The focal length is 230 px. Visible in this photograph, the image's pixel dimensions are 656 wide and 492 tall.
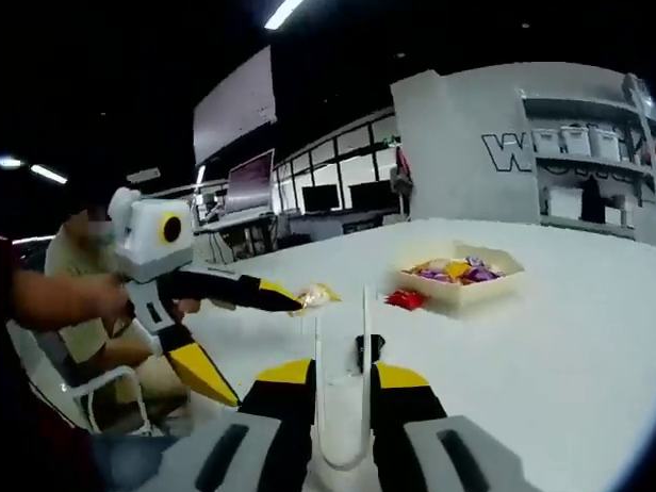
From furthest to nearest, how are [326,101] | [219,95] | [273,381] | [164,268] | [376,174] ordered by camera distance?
[376,174]
[326,101]
[219,95]
[164,268]
[273,381]

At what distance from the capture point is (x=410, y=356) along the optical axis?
0.545 feet

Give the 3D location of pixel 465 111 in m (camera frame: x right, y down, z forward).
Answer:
(1.619, -1.669, 1.977)

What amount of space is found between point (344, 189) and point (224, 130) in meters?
3.866

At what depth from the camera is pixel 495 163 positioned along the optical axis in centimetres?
190.8

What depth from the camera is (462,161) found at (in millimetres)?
2164

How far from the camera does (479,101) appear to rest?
181.1cm

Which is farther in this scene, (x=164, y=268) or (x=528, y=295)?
(x=528, y=295)

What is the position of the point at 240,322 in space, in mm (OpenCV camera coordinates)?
(-117, 99, 269)

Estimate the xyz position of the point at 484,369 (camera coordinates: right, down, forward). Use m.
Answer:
(0.122, 0.095, 0.125)

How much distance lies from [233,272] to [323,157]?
4.947 meters

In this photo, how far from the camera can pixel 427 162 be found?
2.439 m

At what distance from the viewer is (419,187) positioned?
258.1 cm

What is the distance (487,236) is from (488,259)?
330 millimetres

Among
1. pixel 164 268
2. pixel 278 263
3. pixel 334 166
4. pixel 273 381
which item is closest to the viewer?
pixel 273 381

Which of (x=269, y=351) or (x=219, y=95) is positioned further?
(x=219, y=95)

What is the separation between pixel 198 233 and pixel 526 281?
0.854m

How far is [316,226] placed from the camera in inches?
104.49

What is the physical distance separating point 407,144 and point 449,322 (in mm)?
2873

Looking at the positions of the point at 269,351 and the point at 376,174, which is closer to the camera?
the point at 269,351

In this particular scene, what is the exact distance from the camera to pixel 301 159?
5.243 metres

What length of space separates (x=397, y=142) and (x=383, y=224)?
1.718 meters

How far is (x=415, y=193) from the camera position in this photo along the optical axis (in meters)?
2.636
